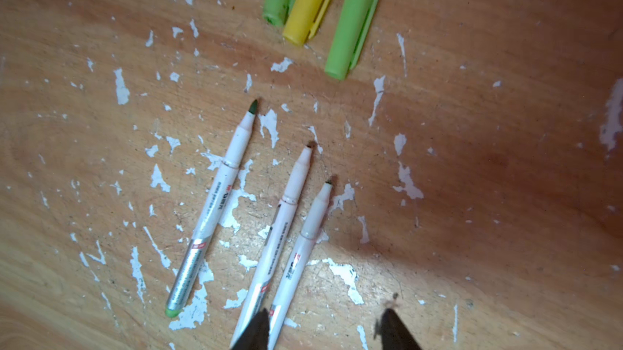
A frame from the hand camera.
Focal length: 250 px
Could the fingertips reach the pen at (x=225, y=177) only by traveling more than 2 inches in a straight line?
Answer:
yep
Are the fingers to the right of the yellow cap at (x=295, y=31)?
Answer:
yep
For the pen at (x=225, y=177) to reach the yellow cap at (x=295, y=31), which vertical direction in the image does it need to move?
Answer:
up
